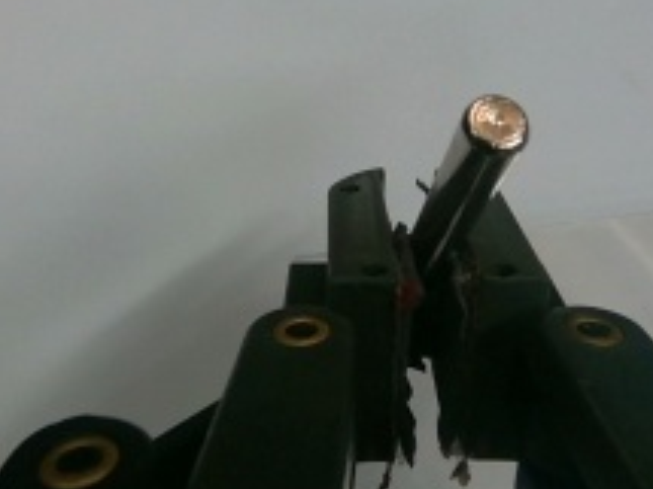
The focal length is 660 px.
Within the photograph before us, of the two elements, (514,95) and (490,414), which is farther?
(514,95)

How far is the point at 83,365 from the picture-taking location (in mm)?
132

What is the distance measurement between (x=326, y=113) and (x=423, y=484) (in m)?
0.091

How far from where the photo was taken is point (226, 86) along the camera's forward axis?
167 millimetres

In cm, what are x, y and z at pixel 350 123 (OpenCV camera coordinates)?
(0.6, -3.1, 16.7)

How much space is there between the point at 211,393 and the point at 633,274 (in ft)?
0.337

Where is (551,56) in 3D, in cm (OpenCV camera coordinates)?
(6.6, -5.5, 18.8)

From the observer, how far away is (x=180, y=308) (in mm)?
140

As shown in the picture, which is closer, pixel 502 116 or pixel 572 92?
pixel 502 116

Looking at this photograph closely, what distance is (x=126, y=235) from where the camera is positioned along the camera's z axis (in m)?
0.146

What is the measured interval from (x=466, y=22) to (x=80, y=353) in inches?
5.41

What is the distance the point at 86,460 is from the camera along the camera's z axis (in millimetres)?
58

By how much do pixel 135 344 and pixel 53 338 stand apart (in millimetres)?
16

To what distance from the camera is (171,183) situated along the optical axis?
0.501 feet

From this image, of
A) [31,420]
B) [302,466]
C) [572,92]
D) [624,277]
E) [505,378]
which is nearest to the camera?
[302,466]

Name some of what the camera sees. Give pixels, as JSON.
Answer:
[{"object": "dark metal pin", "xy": [469, 165]}]

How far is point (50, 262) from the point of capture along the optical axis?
140 millimetres

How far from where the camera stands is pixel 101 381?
0.131 meters
